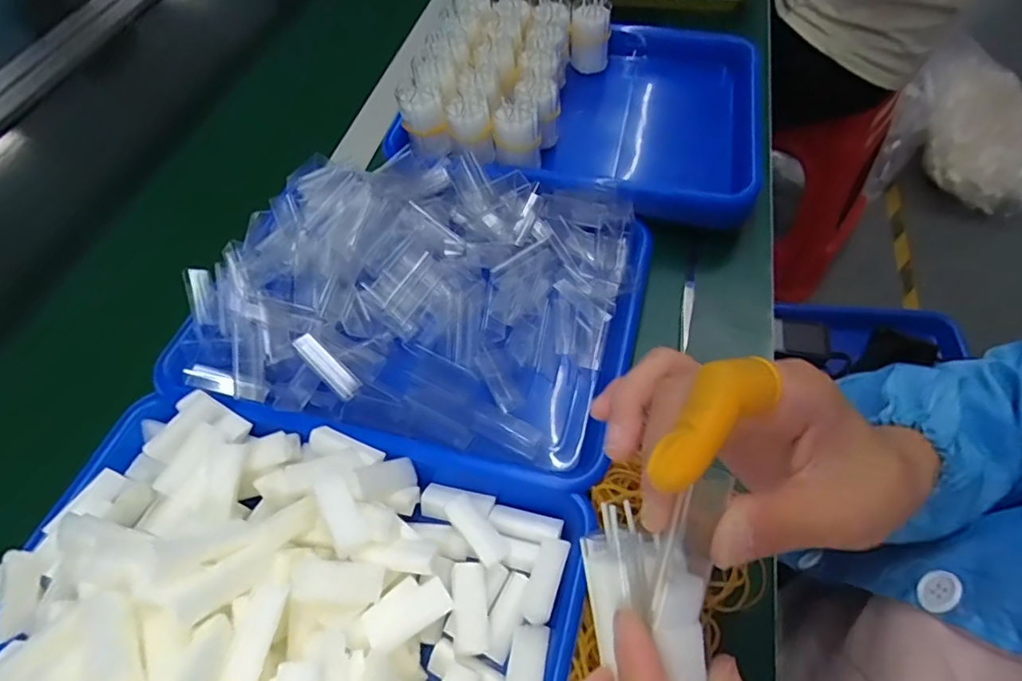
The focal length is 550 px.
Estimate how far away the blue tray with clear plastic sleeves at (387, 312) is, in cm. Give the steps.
Opposite edges: (189, 270), (617, 373)
True span ≈ 34.3 cm
Apparent span = sqrt((617 - 189)^2 + (373 - 270)^2) = 440 px
Depth = focal length * true span / apparent span = 550 * 34.3 / 440 = 42.9 cm
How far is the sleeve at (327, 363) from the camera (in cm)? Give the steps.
Opposite edges: (298, 337), (355, 394)
True span ≈ 5.7 cm
Apparent span = sqrt((355 - 298)^2 + (394 - 337)^2) = 81 px
Depth = focal length * true span / apparent span = 550 * 5.7 / 81 = 38.7 cm
